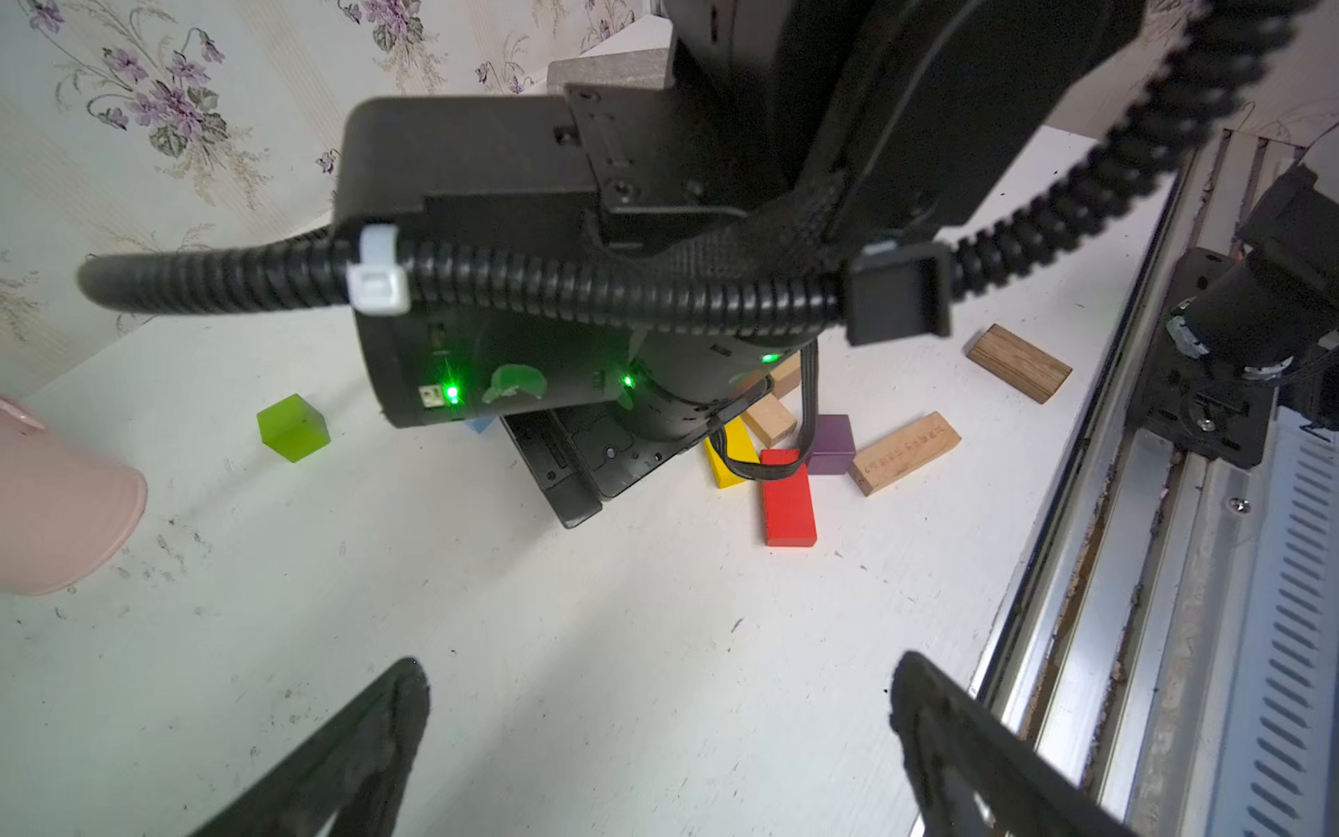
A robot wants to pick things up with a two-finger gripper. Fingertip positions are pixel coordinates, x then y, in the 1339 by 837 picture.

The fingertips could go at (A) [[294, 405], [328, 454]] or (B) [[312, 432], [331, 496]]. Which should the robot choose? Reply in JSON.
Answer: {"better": "A", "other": "finger_hits_object"}

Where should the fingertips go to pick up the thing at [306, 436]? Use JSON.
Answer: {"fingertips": [[266, 452], [337, 416]]}

